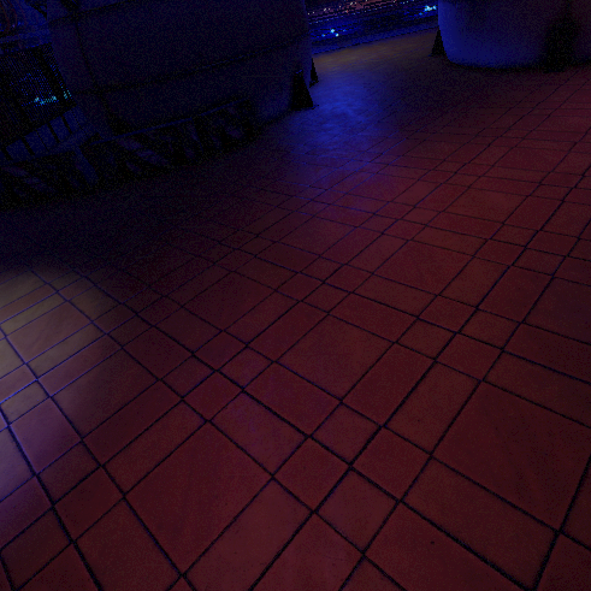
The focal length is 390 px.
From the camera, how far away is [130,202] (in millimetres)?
8531

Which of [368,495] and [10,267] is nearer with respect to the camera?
[368,495]

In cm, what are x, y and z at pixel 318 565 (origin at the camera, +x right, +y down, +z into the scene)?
(15, 179, 242)

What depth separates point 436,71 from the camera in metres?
12.8

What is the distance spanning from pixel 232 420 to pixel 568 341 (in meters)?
3.18

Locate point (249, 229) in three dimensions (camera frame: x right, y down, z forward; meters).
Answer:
(-0.75, -1.06, 6.48)

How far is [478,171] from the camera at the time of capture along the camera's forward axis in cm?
657

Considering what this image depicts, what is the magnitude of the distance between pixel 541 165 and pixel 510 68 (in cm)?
710

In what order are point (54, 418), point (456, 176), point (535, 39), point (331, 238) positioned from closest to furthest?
point (54, 418) → point (331, 238) → point (456, 176) → point (535, 39)

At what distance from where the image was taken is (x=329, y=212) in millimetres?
6421

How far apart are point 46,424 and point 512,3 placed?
1363 centimetres

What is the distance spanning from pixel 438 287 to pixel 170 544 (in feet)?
11.9

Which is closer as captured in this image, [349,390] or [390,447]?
[390,447]

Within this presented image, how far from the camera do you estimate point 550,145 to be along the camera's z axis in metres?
6.86

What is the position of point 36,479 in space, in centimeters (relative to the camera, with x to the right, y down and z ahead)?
(-231, 165, 338)

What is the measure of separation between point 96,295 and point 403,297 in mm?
4354

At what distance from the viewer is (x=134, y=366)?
4.33 metres

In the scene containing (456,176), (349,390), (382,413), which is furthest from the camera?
(456,176)

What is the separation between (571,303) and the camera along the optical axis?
12.5ft

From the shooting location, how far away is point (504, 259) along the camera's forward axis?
459 cm

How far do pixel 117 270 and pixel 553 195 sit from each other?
21.7 ft

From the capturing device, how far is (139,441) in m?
3.50

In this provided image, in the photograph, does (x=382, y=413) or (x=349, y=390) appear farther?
(x=349, y=390)
